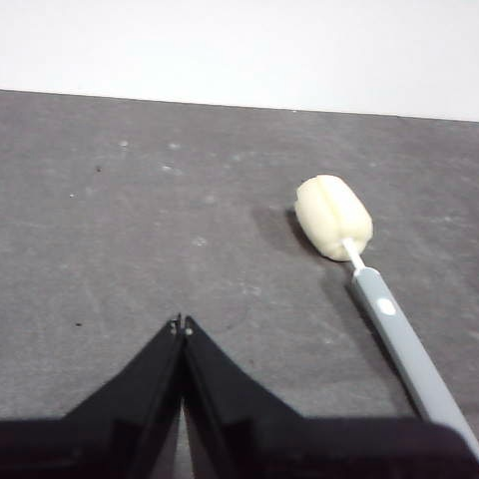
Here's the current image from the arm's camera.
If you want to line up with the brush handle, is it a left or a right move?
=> Right
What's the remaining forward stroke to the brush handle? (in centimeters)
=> Roughly 9.7 centimeters
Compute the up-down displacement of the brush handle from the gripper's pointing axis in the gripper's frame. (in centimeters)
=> 10.5 centimeters down
